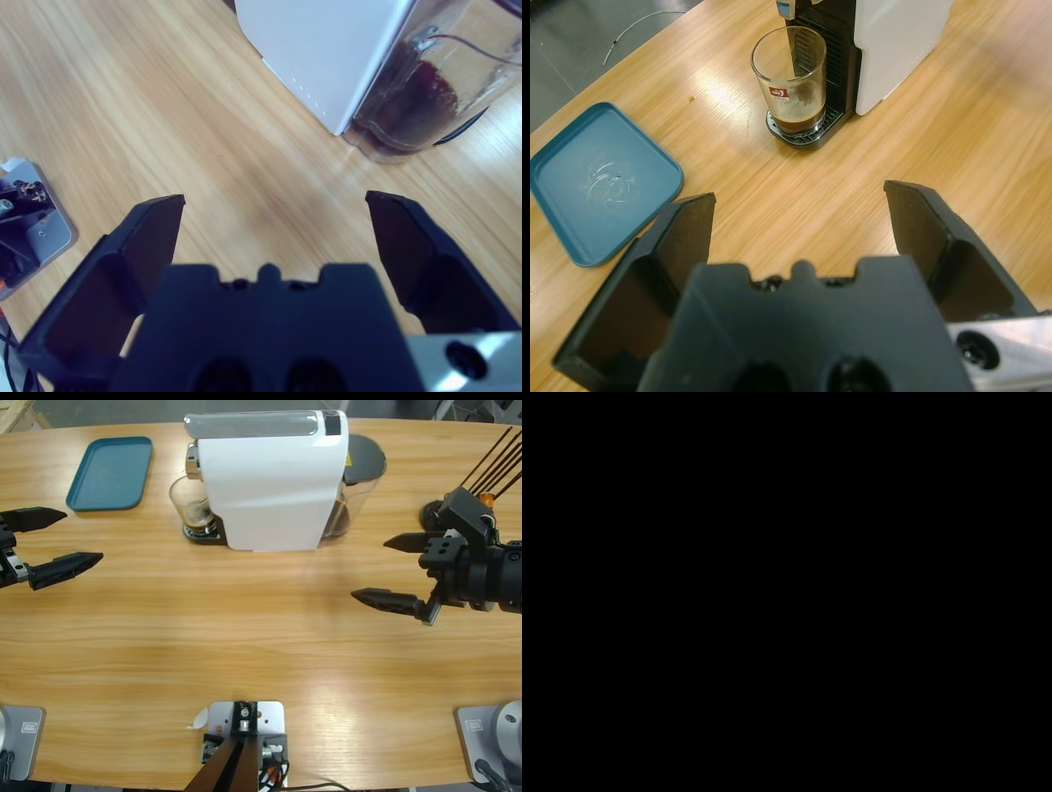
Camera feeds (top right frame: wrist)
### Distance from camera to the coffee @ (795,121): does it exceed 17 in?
No.

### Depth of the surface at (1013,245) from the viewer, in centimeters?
24.1 cm.

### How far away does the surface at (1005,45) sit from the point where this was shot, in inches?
13.1 in.

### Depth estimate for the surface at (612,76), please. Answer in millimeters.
411 mm.

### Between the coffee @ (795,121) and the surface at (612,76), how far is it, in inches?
14.7 in.

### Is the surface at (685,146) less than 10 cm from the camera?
No.

